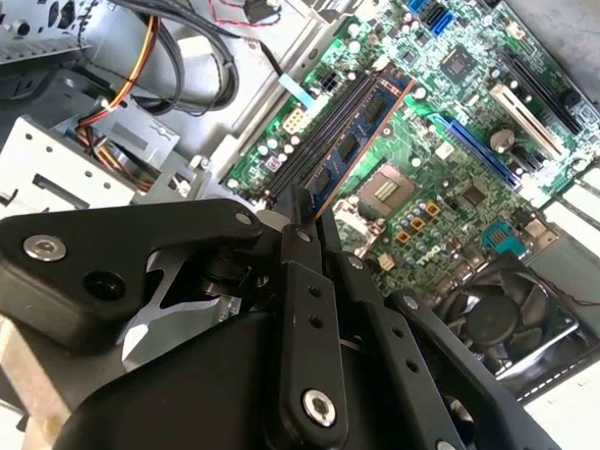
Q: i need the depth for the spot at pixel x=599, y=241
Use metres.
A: 0.317 m
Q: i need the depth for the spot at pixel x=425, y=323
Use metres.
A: 0.109 m
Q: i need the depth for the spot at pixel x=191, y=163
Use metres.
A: 0.337 m
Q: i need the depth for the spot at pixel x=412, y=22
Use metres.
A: 0.294 m
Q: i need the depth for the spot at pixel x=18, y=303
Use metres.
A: 0.064 m
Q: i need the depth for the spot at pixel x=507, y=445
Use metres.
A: 0.077 m
